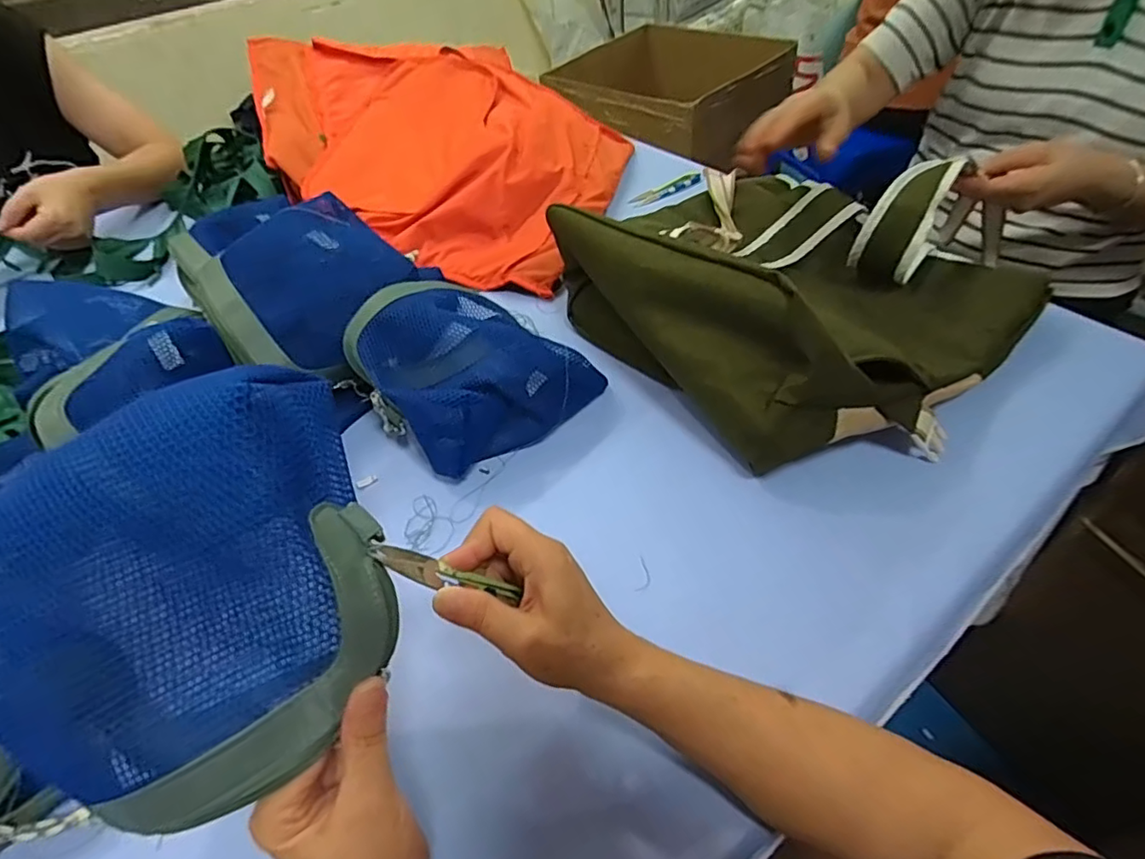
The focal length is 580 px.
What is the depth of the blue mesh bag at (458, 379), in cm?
52.9
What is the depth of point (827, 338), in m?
0.50
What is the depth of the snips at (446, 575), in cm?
31.2
